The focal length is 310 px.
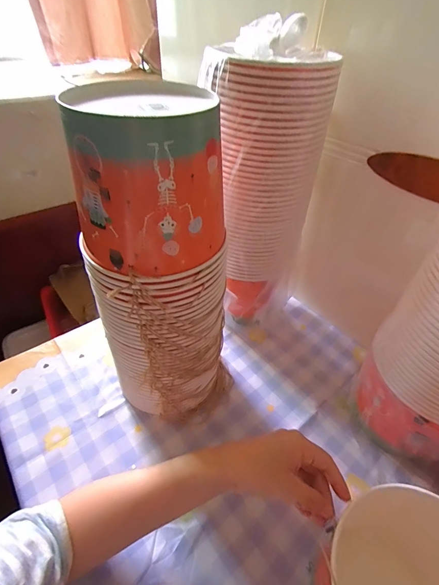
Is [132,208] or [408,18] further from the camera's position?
[408,18]

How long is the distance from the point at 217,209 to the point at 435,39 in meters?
0.490

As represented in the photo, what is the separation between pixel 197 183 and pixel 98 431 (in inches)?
15.33

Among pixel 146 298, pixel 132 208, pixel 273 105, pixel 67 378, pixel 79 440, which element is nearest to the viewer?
pixel 132 208

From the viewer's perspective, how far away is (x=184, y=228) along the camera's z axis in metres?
0.272

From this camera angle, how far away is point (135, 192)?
0.242 meters

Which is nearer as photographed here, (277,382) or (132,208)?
(132,208)

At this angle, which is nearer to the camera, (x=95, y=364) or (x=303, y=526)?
(x=303, y=526)

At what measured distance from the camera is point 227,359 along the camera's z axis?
1.843 feet

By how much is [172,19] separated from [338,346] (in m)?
1.810

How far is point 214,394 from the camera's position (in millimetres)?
511

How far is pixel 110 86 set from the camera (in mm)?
297

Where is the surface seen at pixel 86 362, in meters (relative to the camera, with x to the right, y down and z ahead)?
(-0.232, 0.123, 0.535)

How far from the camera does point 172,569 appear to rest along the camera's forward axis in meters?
0.350

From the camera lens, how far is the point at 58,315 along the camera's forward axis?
3.322ft

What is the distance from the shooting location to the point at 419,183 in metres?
0.407

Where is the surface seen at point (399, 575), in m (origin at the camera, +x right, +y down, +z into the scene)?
(0.193, 0.304, 0.329)

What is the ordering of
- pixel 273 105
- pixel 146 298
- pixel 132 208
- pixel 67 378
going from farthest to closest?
1. pixel 67 378
2. pixel 273 105
3. pixel 146 298
4. pixel 132 208

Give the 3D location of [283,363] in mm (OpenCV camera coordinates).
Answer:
(117, 130, 563)

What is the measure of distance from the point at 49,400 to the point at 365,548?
471mm

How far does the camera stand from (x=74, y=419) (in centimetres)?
46.5

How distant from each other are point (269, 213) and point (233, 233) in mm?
59
